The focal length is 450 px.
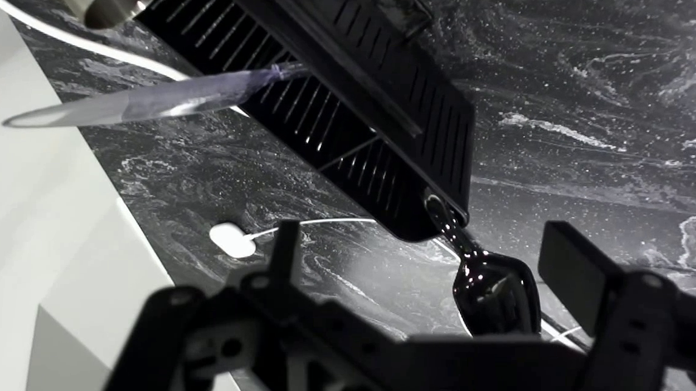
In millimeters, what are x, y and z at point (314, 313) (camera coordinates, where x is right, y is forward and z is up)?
(-7, 95, -25)

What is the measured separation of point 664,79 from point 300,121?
0.257 meters

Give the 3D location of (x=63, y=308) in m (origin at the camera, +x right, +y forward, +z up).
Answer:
(-0.354, 0.548, -0.140)

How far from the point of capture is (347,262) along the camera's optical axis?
1.982 ft

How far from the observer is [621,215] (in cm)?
42.7

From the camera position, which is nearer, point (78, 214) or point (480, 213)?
point (480, 213)

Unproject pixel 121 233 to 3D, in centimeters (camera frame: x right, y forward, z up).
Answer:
(-32.7, 63.5, -5.5)

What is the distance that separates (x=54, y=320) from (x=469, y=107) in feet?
1.734

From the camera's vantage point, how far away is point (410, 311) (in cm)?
67.0

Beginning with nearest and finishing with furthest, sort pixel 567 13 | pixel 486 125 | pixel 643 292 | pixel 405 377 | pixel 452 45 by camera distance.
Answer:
pixel 405 377
pixel 643 292
pixel 567 13
pixel 452 45
pixel 486 125

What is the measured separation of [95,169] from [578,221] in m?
0.616

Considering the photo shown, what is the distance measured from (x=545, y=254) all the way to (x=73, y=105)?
0.662 feet

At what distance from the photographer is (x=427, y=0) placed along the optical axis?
1.021ft

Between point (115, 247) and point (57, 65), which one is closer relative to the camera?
point (57, 65)

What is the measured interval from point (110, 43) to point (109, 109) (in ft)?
0.870

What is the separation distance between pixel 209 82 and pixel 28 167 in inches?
22.68

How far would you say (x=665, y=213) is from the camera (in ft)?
1.360

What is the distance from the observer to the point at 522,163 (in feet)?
1.325

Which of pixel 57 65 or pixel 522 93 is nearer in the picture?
pixel 522 93

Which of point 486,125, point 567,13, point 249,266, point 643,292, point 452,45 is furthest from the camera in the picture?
point 249,266

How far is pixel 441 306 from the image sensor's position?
0.635 metres

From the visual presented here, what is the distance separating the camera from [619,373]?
3.04 inches

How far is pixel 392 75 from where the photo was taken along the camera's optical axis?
0.287 meters
